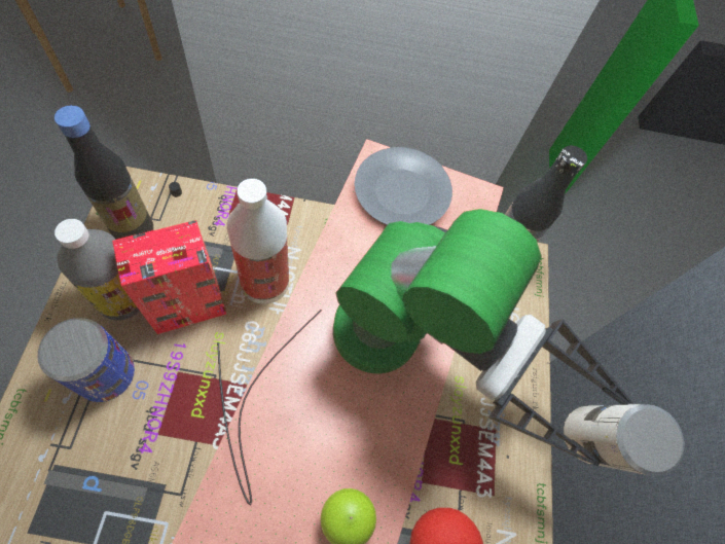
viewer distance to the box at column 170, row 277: 562 millimetres
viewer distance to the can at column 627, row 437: 484 millimetres
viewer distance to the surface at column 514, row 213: 684 millimetres
